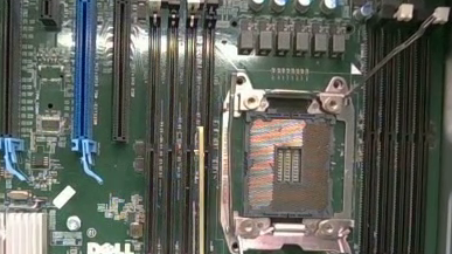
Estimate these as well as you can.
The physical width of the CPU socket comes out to 7.7 centimeters.
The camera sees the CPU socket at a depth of 26.4 centimeters.
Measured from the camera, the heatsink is 25.6 centimeters away.
